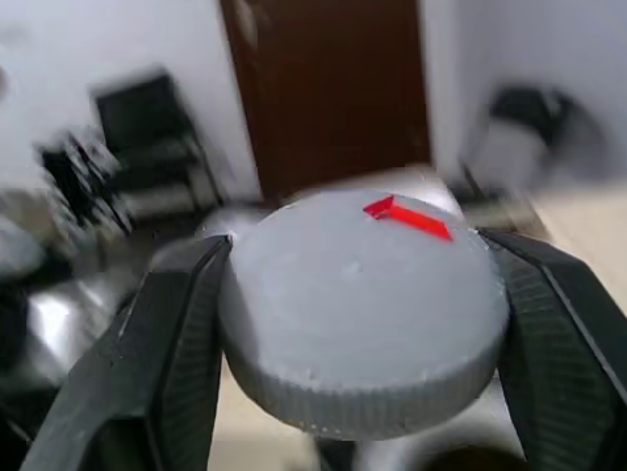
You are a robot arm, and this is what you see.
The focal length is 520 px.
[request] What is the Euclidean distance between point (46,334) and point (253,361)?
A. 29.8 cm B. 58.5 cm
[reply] A.
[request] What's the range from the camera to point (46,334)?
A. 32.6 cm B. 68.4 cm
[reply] A.
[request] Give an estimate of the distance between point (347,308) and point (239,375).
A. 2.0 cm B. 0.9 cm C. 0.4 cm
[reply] A.
